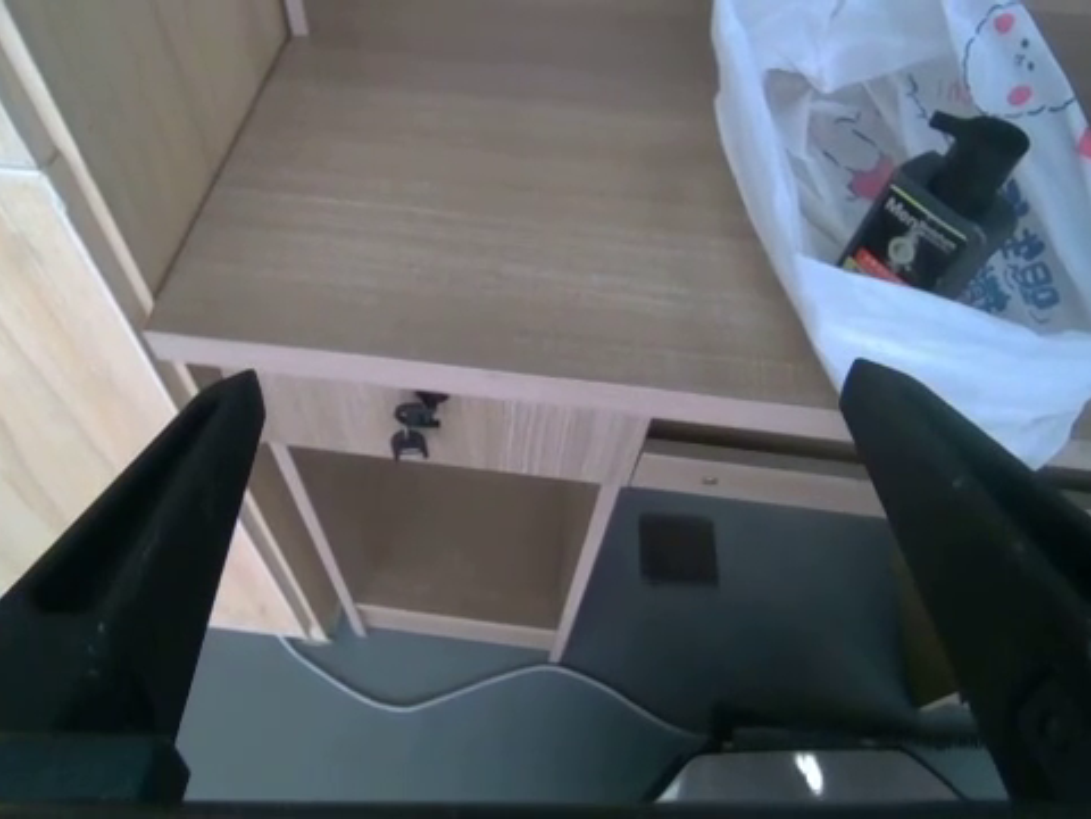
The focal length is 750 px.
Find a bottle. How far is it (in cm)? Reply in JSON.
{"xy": [937, 228], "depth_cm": 38.7}
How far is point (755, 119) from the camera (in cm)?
39.6
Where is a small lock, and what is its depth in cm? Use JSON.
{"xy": [405, 444], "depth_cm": 50.3}
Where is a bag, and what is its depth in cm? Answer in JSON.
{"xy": [839, 69], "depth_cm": 53.9}
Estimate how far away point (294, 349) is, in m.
0.440
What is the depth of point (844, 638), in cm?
106.0
